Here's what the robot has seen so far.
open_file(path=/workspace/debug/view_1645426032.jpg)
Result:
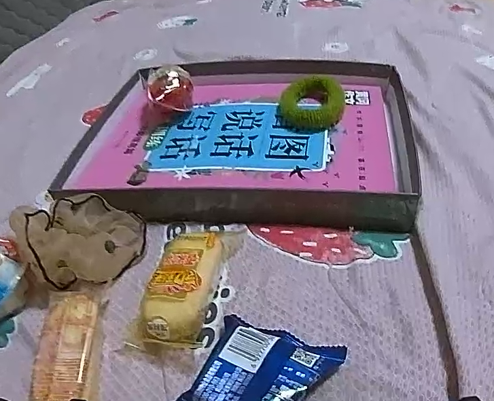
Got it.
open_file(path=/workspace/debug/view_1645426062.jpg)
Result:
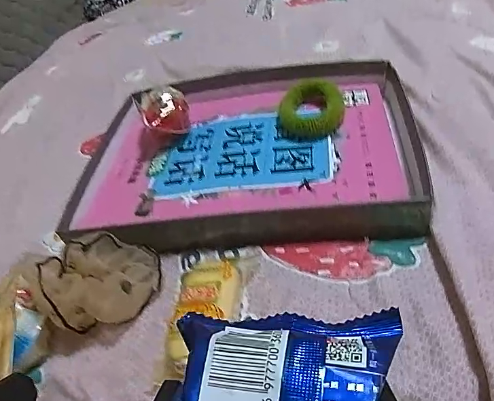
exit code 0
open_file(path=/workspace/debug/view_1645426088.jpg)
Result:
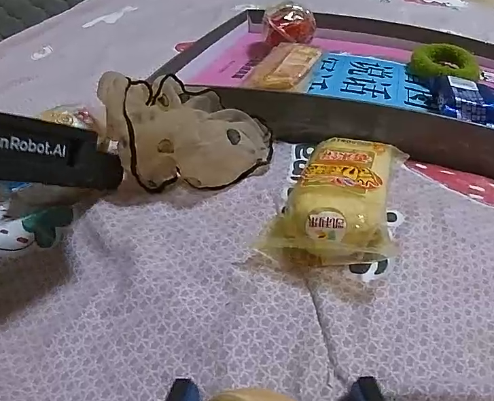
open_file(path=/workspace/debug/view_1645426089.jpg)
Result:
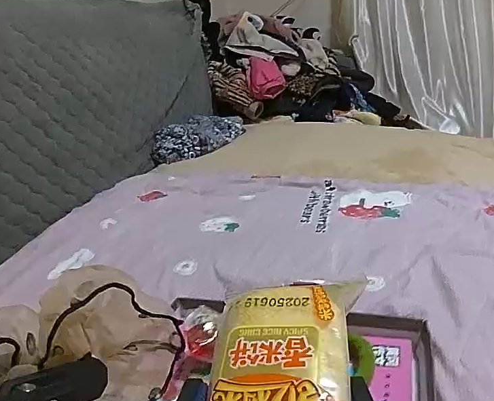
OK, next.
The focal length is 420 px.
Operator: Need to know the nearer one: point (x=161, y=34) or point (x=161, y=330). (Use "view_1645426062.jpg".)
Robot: point (x=161, y=330)
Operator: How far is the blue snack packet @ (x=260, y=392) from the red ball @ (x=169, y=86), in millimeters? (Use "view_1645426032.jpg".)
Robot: 327 mm
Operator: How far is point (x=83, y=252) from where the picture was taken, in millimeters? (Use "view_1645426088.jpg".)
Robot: 176 mm
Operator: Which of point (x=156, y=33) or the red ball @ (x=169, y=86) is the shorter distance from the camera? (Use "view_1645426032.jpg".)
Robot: the red ball @ (x=169, y=86)
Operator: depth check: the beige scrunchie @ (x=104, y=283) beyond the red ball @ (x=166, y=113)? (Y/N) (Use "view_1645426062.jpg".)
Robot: N
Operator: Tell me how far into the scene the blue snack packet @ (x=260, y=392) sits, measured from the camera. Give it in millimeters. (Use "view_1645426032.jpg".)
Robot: 182 mm
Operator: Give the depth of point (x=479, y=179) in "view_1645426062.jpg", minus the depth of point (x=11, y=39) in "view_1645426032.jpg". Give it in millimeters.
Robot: -529 mm
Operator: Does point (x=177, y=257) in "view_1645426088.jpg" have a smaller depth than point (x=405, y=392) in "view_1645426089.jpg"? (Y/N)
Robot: Y
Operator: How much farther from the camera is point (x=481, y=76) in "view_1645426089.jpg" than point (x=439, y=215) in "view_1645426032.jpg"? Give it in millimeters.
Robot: 1880 mm
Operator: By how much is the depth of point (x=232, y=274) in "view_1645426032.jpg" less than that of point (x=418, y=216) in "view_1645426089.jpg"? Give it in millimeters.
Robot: 451 mm
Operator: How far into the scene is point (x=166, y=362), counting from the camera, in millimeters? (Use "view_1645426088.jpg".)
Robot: 128 mm
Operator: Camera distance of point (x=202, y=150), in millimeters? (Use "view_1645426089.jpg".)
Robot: 1333 mm
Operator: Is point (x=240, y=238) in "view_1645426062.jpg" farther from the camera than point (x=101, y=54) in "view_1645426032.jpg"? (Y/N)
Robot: N
